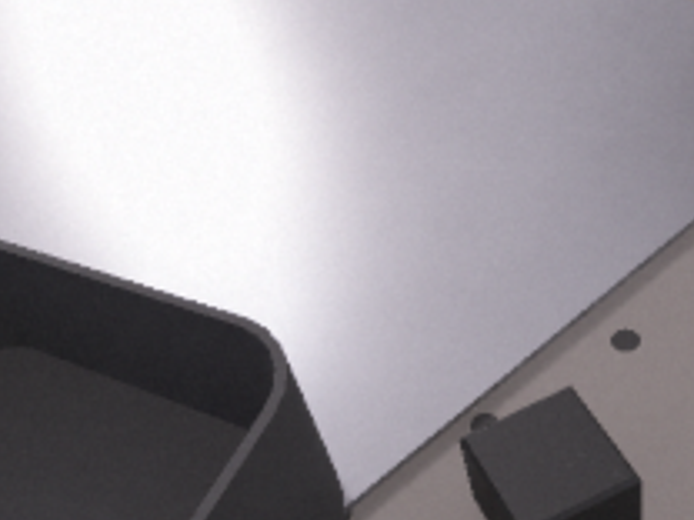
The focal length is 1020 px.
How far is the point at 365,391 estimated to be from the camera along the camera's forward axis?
0.241 meters

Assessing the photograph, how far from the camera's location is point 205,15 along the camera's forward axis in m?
0.368

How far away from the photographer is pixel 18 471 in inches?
9.59

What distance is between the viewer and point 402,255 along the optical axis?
0.881 feet

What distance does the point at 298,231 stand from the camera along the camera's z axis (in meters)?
0.283
